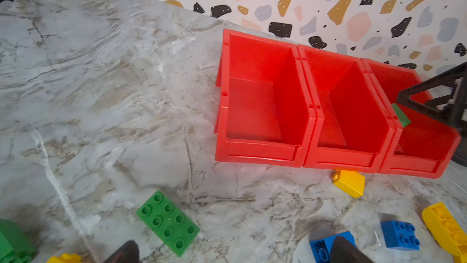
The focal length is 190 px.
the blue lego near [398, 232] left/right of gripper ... right
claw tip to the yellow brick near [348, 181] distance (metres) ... 0.255
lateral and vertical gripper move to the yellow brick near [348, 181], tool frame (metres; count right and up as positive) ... [0.171, -0.089]
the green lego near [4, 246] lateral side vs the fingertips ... left
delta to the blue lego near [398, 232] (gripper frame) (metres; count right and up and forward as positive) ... [0.223, -0.130, 0.118]
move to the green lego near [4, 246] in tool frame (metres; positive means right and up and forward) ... [-0.190, -0.057, 0.049]
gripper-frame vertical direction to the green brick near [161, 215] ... down
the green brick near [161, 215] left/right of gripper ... left
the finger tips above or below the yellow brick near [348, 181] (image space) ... below
